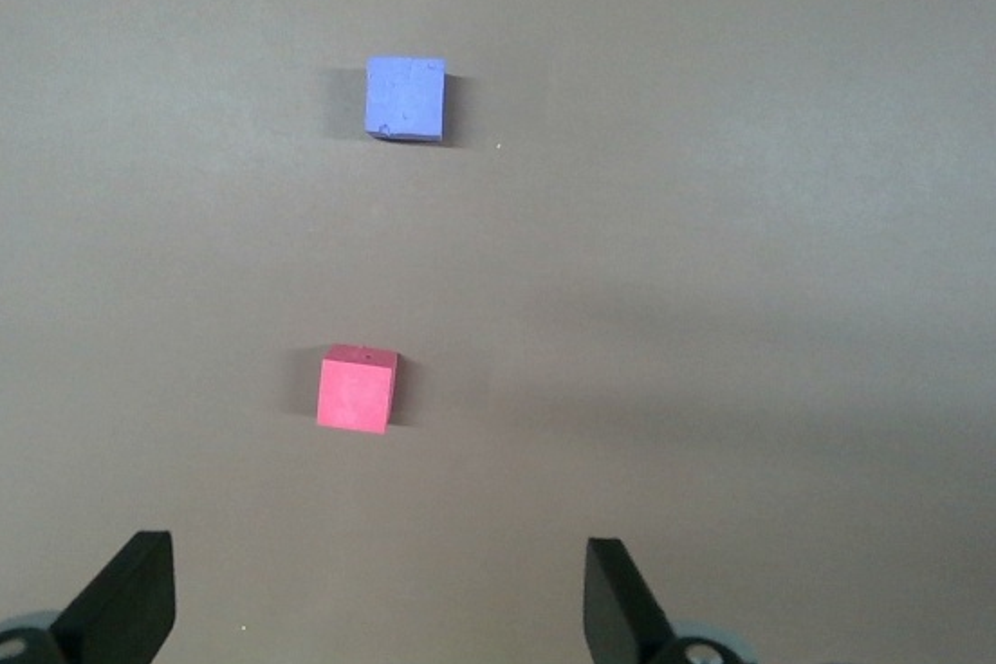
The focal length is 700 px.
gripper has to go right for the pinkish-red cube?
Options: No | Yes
No
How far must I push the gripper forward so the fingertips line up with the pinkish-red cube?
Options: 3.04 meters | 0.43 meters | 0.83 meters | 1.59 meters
0.43 meters
